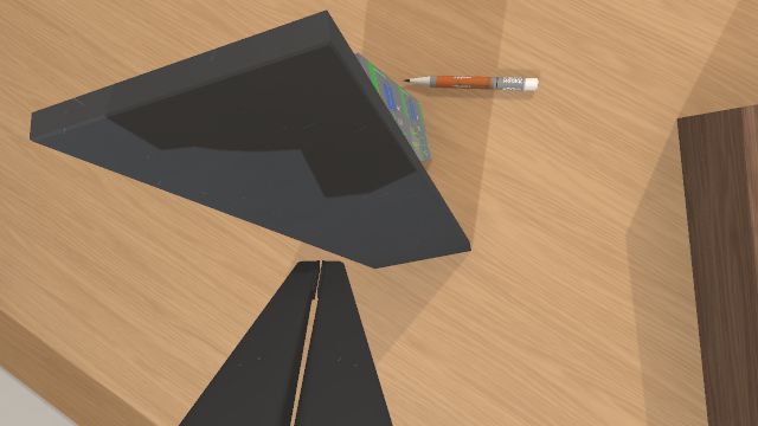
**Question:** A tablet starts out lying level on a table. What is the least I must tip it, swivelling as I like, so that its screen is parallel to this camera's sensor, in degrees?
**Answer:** 15

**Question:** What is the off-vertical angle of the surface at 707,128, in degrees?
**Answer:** 0

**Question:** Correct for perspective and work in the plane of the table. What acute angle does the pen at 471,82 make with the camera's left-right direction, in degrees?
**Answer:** 4

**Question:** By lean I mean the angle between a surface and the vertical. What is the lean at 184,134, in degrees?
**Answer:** 21

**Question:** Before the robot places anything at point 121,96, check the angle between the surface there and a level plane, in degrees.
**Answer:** 21

